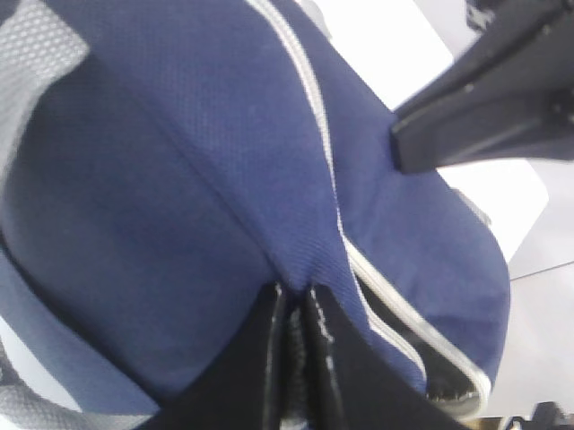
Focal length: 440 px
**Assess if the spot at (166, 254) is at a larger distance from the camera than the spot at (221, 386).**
Yes.

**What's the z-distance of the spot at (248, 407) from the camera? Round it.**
0.07 m.

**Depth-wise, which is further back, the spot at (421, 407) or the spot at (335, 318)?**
The spot at (335, 318).

